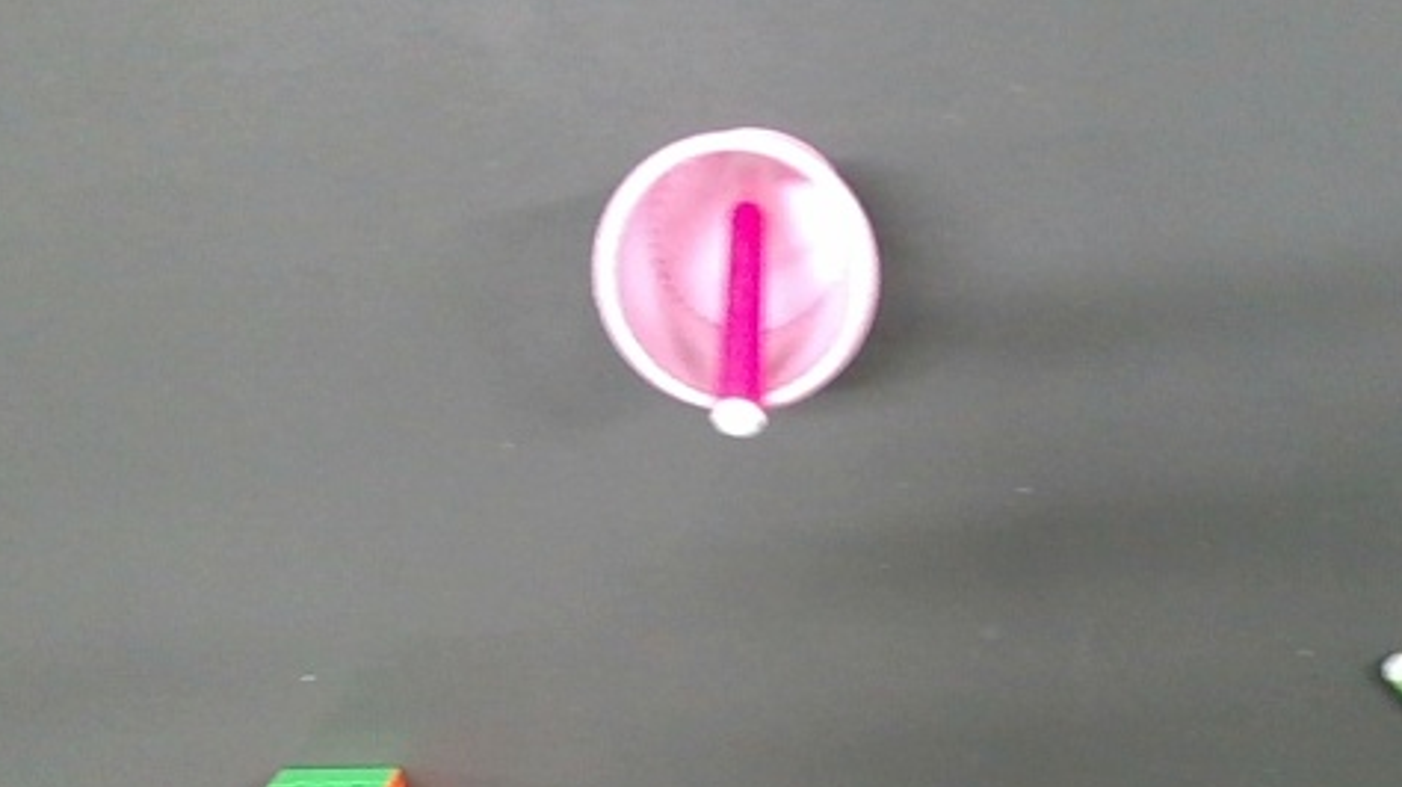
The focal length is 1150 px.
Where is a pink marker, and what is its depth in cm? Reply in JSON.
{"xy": [740, 368], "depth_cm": 35.5}
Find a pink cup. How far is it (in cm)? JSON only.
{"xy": [634, 250], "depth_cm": 40.7}
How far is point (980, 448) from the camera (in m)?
0.498
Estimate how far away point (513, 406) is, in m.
0.493
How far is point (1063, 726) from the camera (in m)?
0.552
